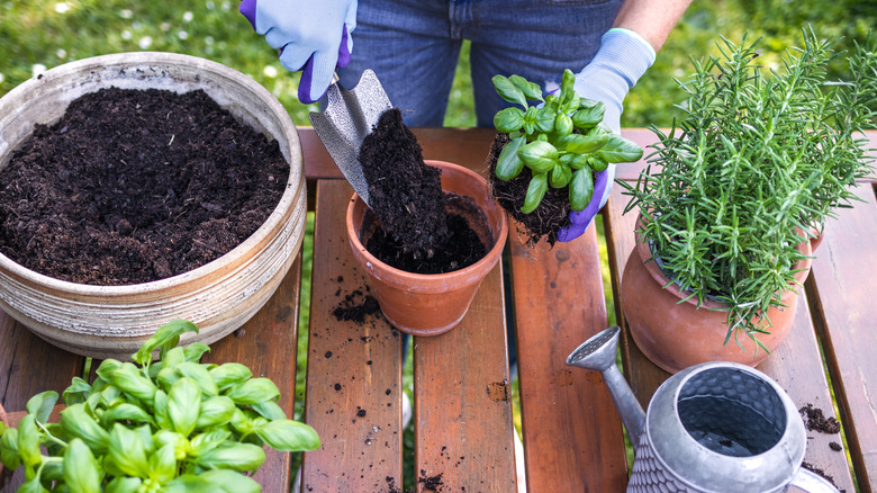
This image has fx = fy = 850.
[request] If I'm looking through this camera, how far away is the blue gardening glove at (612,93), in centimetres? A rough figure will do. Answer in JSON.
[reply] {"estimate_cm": 86}
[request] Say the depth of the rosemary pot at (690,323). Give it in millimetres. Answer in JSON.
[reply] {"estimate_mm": 747}
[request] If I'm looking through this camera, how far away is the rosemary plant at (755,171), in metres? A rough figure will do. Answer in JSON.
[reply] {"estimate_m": 0.67}
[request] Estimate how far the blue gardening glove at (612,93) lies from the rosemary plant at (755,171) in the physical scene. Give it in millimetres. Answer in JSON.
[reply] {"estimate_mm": 230}
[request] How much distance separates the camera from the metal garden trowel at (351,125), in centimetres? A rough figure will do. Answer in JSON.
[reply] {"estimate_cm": 83}
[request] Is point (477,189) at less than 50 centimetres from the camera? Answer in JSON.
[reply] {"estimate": false}
